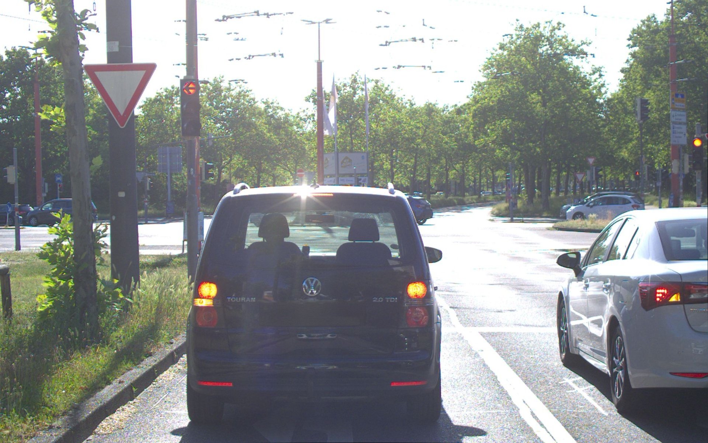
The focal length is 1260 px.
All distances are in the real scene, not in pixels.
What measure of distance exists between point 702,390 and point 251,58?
85.9ft

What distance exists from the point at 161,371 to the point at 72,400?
2.01m

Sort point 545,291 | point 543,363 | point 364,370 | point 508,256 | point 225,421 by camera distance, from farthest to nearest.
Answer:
point 508,256 > point 545,291 > point 543,363 > point 225,421 > point 364,370

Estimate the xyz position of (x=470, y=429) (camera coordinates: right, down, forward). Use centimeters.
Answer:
(80, 142, 848)

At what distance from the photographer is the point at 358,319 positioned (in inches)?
316

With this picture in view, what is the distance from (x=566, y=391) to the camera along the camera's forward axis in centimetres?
1019

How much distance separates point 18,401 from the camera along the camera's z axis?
26.0 feet

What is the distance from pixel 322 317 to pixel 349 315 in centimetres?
17

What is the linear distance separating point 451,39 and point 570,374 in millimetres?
28313

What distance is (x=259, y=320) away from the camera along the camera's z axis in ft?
26.4

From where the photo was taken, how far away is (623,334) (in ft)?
30.7

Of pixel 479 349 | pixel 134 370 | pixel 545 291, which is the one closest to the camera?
pixel 134 370

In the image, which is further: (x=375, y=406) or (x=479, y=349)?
(x=479, y=349)

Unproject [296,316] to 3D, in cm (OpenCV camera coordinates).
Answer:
(-35, 63, 808)

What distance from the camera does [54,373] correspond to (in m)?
9.03

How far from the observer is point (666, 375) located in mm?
8293

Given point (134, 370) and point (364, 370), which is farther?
point (134, 370)

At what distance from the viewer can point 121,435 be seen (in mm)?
8299

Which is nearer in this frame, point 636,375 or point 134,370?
point 636,375

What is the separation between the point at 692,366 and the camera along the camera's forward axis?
813cm

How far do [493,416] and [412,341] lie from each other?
1422mm

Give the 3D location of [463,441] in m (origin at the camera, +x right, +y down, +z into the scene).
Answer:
(0.72, 1.43, 8.08)

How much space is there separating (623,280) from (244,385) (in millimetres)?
2989
